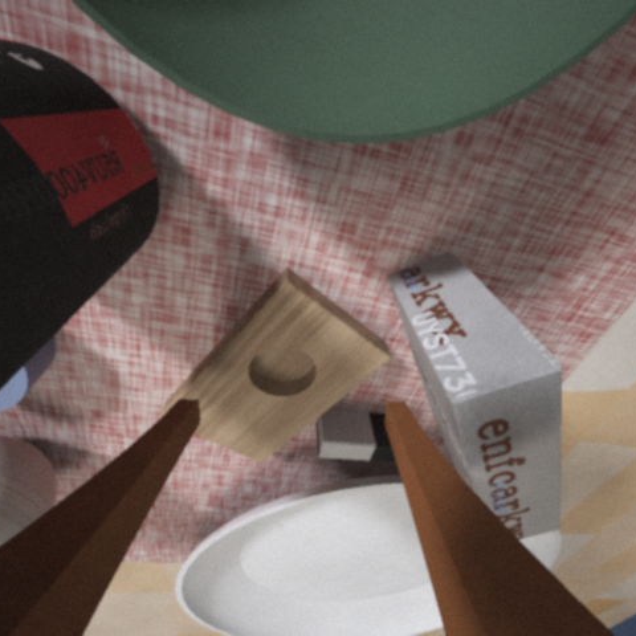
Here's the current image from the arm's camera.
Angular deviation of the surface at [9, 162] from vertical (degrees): 0
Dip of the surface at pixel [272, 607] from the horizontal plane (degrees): 24
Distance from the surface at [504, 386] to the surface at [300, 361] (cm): 9.7
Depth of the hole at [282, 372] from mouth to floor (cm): 1.0
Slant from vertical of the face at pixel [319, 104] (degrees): 28
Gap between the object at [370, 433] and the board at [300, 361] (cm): 0.5
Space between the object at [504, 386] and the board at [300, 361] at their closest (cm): 1.0
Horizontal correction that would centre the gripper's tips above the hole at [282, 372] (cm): 0.5
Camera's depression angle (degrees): 56
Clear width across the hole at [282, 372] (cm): 3.0
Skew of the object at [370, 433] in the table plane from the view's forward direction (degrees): 74
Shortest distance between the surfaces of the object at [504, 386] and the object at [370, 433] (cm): 1.4
